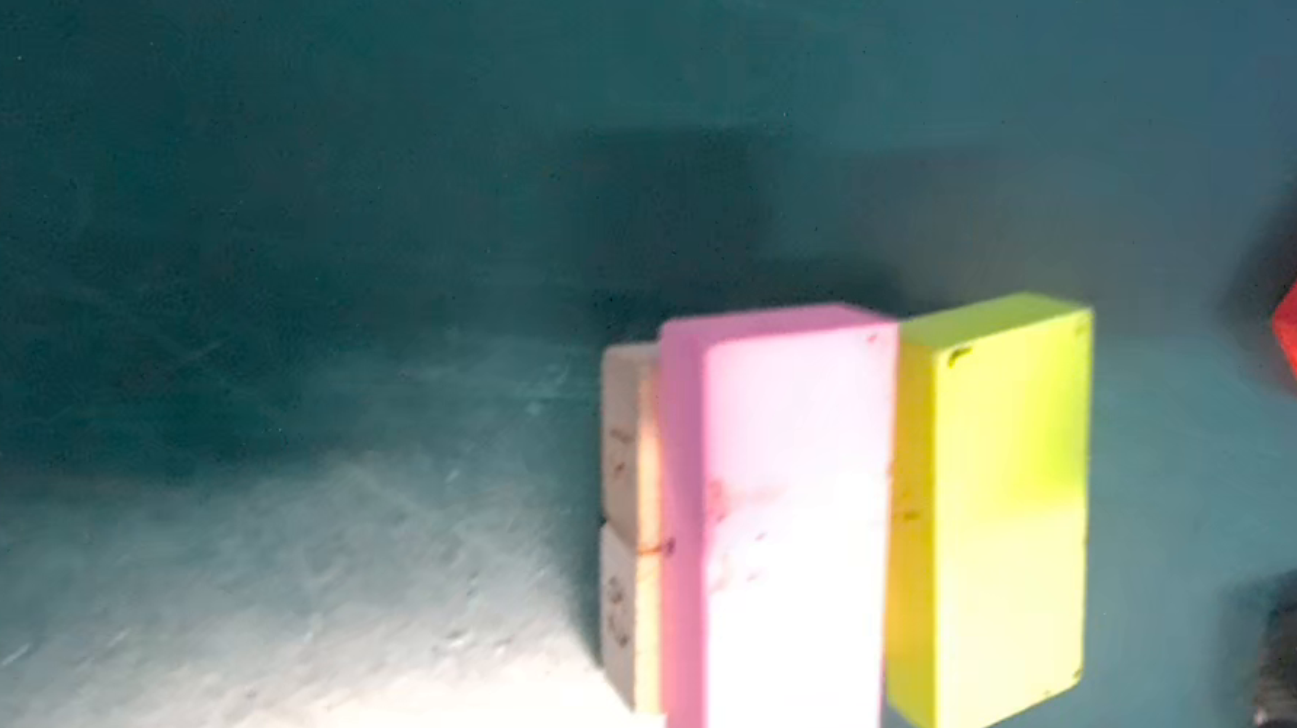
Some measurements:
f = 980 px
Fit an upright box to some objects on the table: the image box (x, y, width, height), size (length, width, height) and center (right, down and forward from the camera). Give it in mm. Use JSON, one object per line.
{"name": "wooden block", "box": [599, 525, 64, 190], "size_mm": [22, 4, 15], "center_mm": [-4, 33, 146]}

